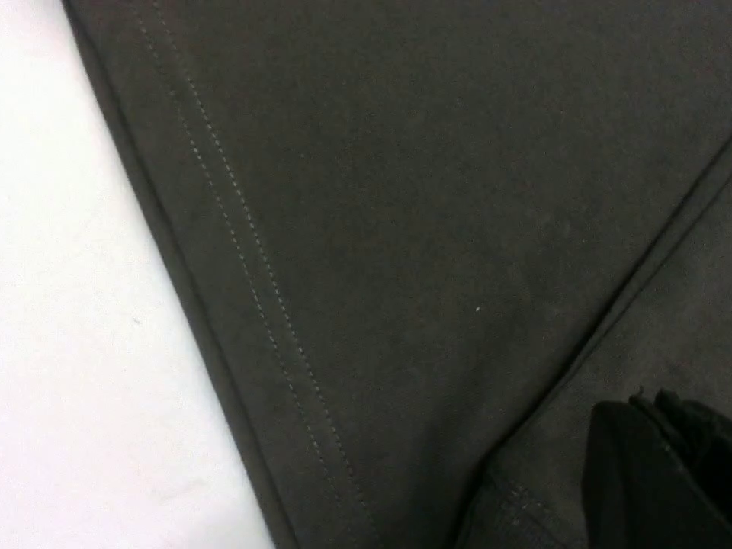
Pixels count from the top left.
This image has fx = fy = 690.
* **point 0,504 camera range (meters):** 0.20
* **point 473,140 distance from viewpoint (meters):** 0.19
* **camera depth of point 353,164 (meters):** 0.20
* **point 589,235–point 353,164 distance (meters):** 0.07
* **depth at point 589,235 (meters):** 0.19
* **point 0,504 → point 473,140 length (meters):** 0.17
